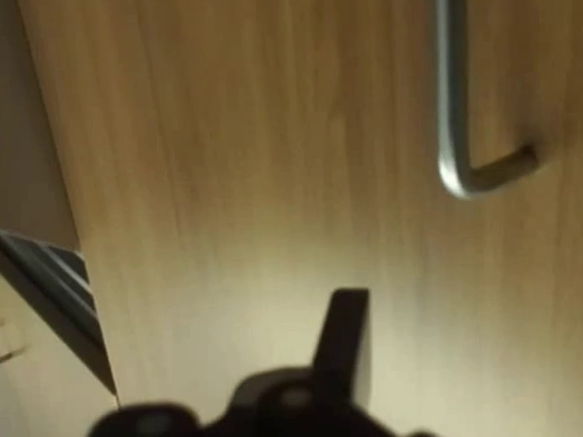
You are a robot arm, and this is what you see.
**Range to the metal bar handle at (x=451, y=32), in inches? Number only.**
6.7

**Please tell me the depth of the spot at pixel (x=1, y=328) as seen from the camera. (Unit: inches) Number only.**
36.1

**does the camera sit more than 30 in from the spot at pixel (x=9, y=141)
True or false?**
false

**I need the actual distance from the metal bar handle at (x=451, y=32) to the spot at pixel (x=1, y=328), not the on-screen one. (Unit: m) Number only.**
0.832

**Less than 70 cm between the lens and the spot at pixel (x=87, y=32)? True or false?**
true

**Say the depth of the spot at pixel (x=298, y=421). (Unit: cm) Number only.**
11.1

